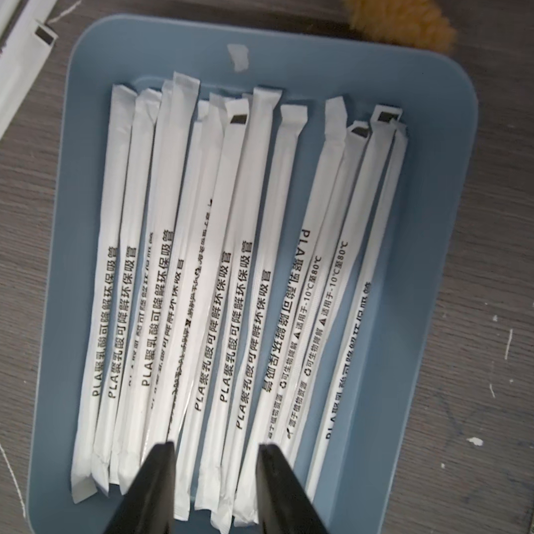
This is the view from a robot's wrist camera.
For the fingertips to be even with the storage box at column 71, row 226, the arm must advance 4 in.
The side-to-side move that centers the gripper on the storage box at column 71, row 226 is 3 in left.
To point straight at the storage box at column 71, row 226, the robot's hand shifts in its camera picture up.
